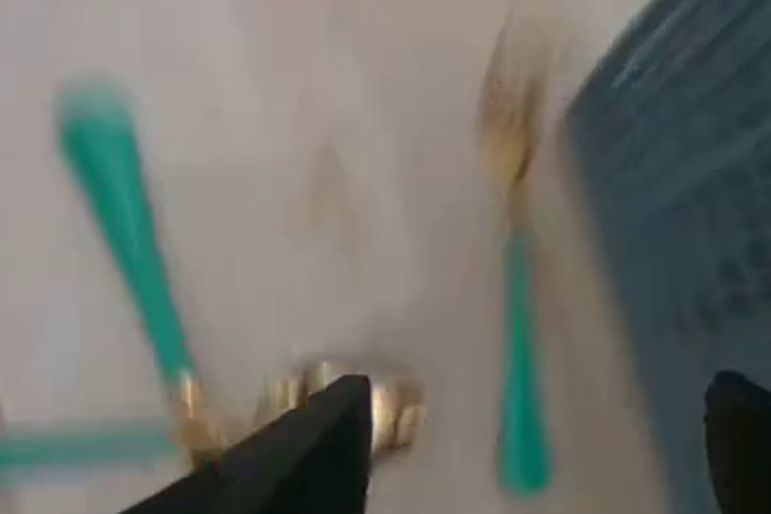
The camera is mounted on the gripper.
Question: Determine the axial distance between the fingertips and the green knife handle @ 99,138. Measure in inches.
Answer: About 5.3 in.

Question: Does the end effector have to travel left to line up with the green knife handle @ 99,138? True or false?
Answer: True.

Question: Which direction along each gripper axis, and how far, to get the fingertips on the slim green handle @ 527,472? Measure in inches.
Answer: Right by 0.5 in / down by 3.7 in / forward by 4.5 in.

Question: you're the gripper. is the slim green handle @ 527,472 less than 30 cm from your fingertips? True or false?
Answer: True.

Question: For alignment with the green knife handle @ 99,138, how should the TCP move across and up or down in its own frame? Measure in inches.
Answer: Left by 5.2 in / up by 0.8 in.

